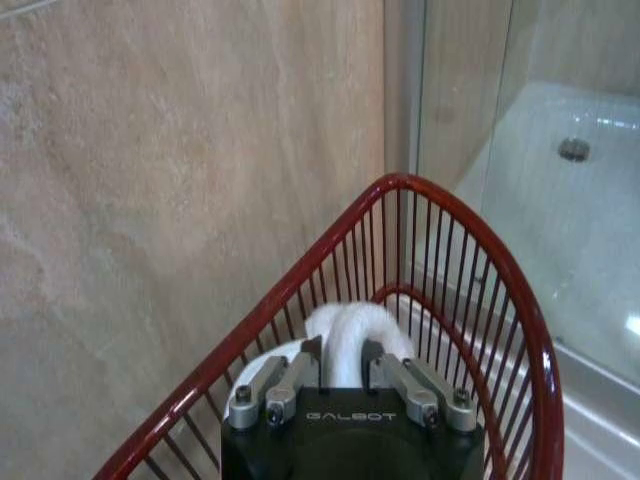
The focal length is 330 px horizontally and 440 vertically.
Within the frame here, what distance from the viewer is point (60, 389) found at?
0.231 m

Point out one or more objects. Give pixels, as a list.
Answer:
- towel (346, 334)

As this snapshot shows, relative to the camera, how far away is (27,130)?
7.12 inches

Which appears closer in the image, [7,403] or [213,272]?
[7,403]

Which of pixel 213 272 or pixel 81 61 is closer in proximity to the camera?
pixel 81 61

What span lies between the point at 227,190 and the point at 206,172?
0.025 m

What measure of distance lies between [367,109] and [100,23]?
29.2cm

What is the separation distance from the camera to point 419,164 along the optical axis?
18.35 inches

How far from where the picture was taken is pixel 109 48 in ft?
0.649

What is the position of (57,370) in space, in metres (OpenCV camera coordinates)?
(-0.187, 0.066, 0.225)

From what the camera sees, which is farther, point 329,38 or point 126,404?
point 329,38

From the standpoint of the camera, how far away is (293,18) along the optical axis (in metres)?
0.290

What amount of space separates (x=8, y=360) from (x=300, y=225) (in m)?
0.254

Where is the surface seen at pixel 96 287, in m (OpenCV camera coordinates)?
(-0.161, 0.023, 0.228)

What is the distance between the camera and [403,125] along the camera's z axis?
1.436 feet

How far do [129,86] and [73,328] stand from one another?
13.1 centimetres

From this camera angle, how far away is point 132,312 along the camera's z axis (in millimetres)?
251

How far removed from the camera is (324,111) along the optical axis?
35.5 centimetres
